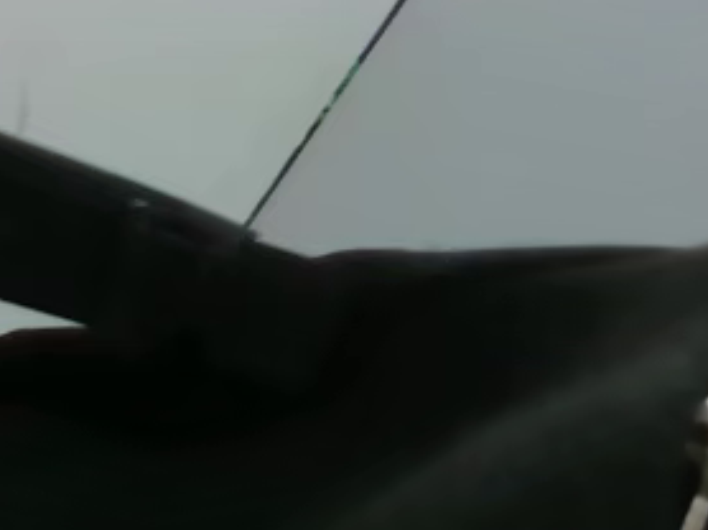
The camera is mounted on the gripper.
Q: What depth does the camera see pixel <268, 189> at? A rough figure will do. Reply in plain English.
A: Maybe 102 centimetres.
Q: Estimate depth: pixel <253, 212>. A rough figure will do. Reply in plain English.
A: Estimated at 101 centimetres.
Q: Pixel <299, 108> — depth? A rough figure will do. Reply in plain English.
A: 102 centimetres or so.
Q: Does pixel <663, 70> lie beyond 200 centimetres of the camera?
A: No
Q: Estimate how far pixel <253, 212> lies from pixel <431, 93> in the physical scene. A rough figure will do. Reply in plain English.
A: I get 14 centimetres.
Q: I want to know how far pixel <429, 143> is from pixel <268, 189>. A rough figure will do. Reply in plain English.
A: The distance is about 11 centimetres.
